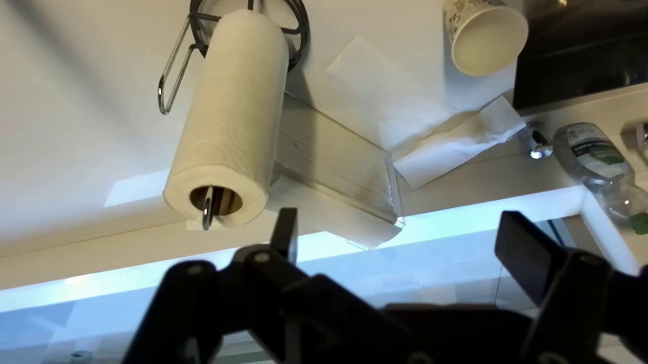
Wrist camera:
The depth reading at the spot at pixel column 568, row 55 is 77.1 cm.
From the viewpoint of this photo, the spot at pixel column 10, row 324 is 133.1 cm away.
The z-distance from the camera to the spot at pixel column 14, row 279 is 90.2 cm.
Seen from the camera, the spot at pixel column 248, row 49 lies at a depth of 42.0 cm.
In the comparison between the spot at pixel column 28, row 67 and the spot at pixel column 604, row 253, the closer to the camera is the spot at pixel column 28, row 67.
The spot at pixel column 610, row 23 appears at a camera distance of 73.3 cm.
